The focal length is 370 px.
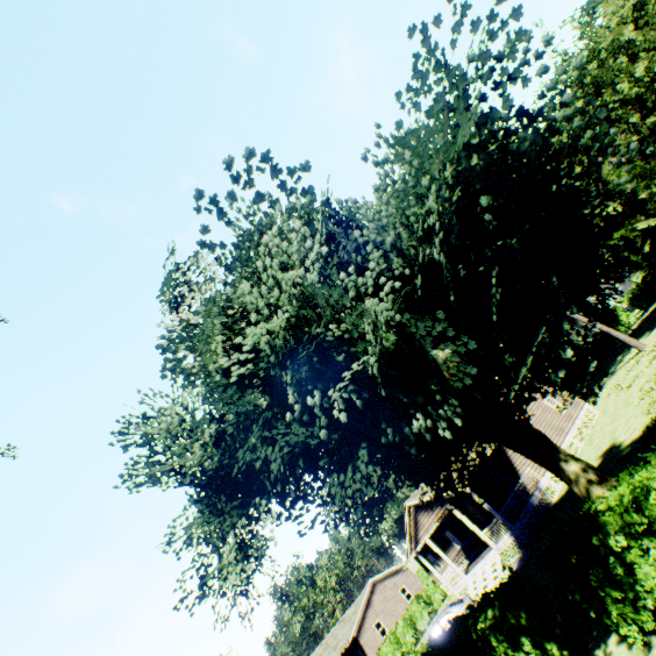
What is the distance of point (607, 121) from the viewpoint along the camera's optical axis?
31.0 meters

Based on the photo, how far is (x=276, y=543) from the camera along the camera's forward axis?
809 cm

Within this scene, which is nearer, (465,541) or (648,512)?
(648,512)

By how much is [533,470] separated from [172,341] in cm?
2584

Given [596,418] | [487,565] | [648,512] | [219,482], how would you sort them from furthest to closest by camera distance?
[596,418]
[487,565]
[219,482]
[648,512]

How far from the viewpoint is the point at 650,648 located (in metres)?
7.57

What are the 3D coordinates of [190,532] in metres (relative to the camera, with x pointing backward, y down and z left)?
(-10.67, 5.74, 3.92)

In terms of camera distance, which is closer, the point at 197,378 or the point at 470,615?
the point at 197,378

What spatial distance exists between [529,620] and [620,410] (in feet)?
64.8

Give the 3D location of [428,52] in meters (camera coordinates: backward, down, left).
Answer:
(-5.30, -4.01, -1.45)

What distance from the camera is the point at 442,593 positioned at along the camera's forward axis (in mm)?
38088

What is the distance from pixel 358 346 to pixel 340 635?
51973 millimetres

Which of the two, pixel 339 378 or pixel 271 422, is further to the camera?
pixel 271 422

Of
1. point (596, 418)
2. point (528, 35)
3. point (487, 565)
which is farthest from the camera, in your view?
point (596, 418)

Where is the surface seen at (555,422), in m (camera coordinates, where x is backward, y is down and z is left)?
(-29.07, 7.18, -17.36)

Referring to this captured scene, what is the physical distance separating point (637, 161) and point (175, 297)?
34103 mm

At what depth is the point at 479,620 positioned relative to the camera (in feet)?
35.2

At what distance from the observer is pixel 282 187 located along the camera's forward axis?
8.70 m

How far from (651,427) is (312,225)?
17.6 m

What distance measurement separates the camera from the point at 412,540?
96.7 ft

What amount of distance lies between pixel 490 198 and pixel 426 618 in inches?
1679

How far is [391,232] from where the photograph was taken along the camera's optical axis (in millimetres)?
7419

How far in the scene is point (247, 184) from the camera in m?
8.90
